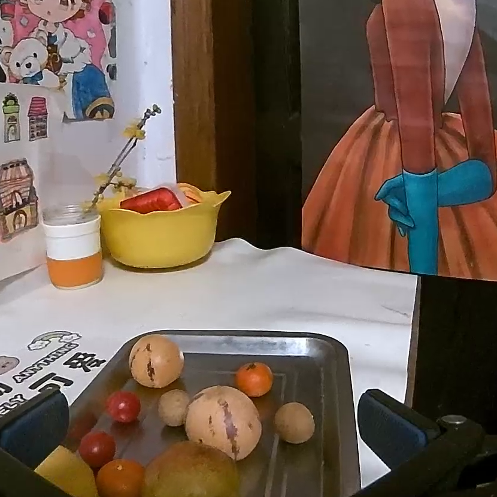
Left or right: in which direction does the yellow bowl near (163, 238) need to move to be horizontally centred, with the camera kept still? -> Right
Considering only horizontal position, should the orange-and-white cup be moved right or left to be centred in the frame? -> Right
The yellow bowl near (163, 238) stays put; if you carried the metal tray near (305, 479) there, would you move it right or left across the image? -> Left
To be placed on the metal tray near (305, 479), does the orange-and-white cup have to go down or up in the frame? -> Down
On screen, is the yellow bowl near (163, 238) positioned down or up compared with the metal tray near (305, 479)? -> Up
Which way, closer to the camera or farther from it, must the yellow bowl near (163, 238) be carried to arrive at the metal tray near (305, 479)? -> Closer
Benchmarked against the metal tray near (305, 479), is the orange-and-white cup farther or closer from the viewer's standpoint? -> Farther
